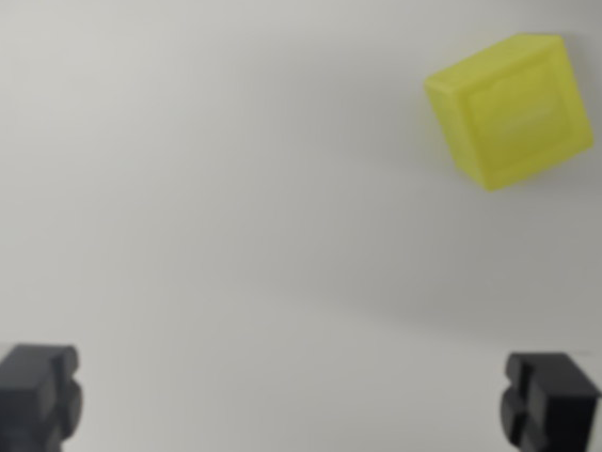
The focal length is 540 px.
[request] Could you estimate how far the surface at x=124, y=291 is from the camera? Roughly is fine. Answer in a sentence.
[reply] The range from the camera to the surface at x=124, y=291 is 340 millimetres.
[request] Assess if the surface at x=398, y=437 is at a larger distance from the camera than the surface at x=68, y=173. Write 1 for yes and 0 for no.
[reply] 1
[request] Measure how far the surface at x=124, y=291 and the surface at x=334, y=310 are from each other. Roughly is fine. Answer in a sentence.
[reply] From the surface at x=124, y=291 to the surface at x=334, y=310 it is 133 millimetres.
[request] So how far away from us is the surface at x=366, y=302 in this picture? Roughly is fine. Answer in a sentence.
[reply] Seen from the camera, the surface at x=366, y=302 lies at a depth of 345 millimetres.
